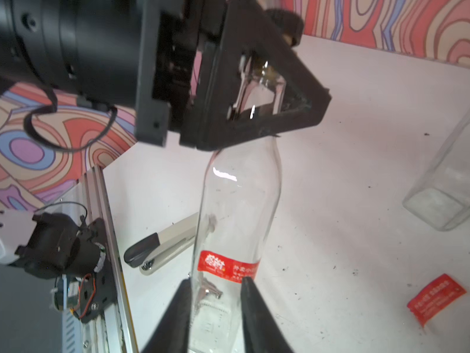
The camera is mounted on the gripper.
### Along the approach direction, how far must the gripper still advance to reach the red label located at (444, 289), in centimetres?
approximately 8.4 centimetres

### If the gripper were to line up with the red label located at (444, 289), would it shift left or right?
right

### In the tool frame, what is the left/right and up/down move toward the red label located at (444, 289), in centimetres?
25.2 centimetres to the right; 11.6 centimetres down

